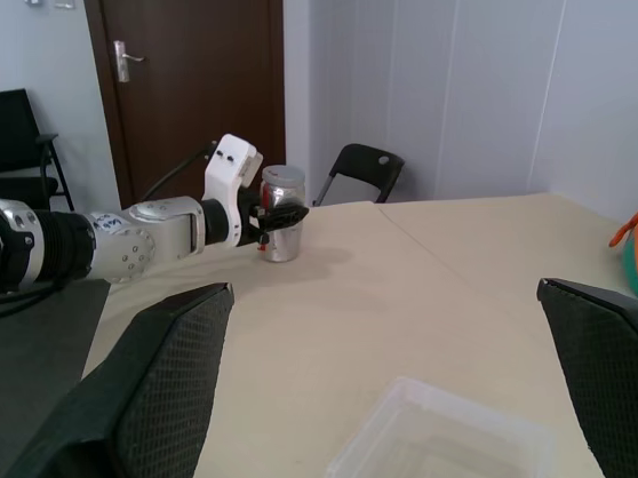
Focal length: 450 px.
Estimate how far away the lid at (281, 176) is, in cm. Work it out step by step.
Real size ≈ 4.9 cm
Opposite edges: (262, 176), (303, 176)
Apparent size = 303 − 262 = 41 px
Distance = focal length × real size ÷ apparent size = 450 × 4.9 ÷ 41 = 53.8 cm
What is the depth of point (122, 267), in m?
0.386
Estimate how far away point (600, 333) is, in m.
0.078
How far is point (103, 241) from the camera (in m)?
0.366
